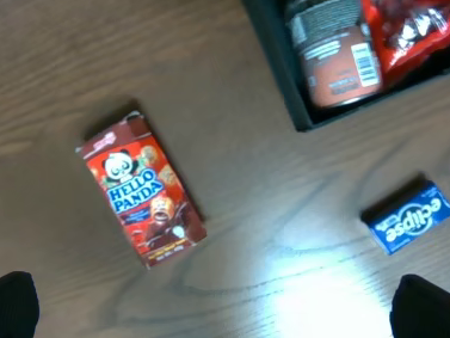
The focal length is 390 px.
**Question:** Suppose the blue Eclipse gum pack at (413,215) and the can at (328,26) swapped spots. In the image, which side of the can at (328,26) would the blue Eclipse gum pack at (413,215) then be on: right or left?
**Answer:** left

**Question:** If the gripper must move toward the can at (328,26), should it shift left or right in the camera image?
**Answer:** right

**Question:** Sorting the blue Eclipse gum pack at (413,215) and the can at (328,26) by pixel row counted from the top, smallest first, which ends up first in the list: the can at (328,26) or the blue Eclipse gum pack at (413,215)?
**Answer:** the can

